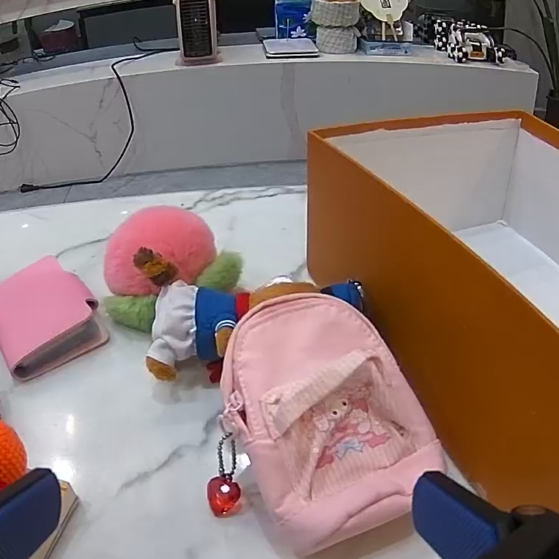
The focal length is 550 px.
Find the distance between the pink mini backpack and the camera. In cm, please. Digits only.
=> 25.7
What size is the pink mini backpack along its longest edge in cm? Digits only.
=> 12.2
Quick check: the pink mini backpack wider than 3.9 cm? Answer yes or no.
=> Yes
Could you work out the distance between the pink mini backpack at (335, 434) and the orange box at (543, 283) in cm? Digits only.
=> 26.9
